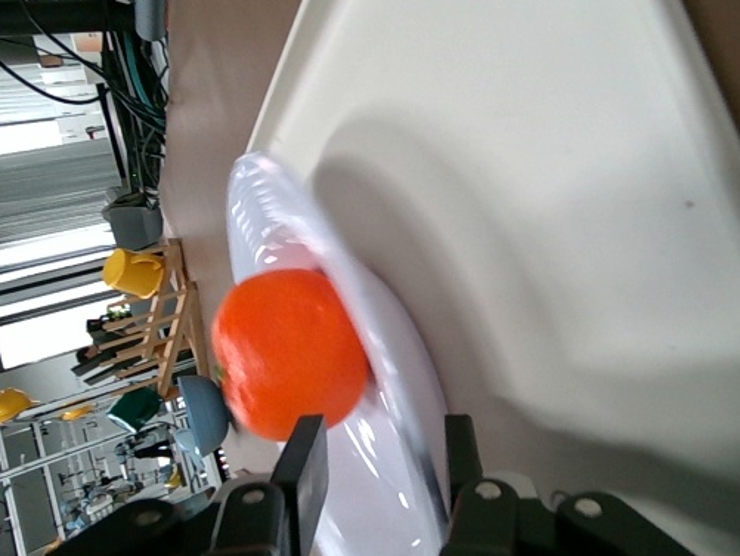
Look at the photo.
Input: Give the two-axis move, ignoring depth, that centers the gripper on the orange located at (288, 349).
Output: 3.4 cm left; 1.8 cm up
